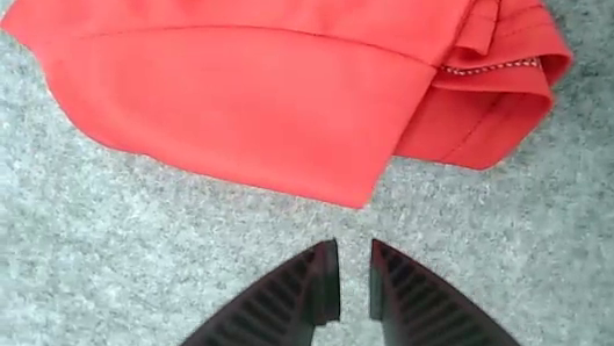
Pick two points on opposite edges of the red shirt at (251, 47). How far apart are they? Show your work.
Physical span ≈ 17.9 cm
Edge pixels: (28, 47), (565, 47)
Apparent span = 565 - 28 = 537 px
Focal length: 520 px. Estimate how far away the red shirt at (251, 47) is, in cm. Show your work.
Distance = focal length * physical span / apparent span = 520 * 17.9 / 537 = 17.3 cm
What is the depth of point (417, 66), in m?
0.168
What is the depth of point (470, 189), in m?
0.205
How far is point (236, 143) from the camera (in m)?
0.173
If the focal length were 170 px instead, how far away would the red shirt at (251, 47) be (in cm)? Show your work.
Distance = focal length * physical span / apparent span = 170 * 17.9 / 537 = 5.7 cm
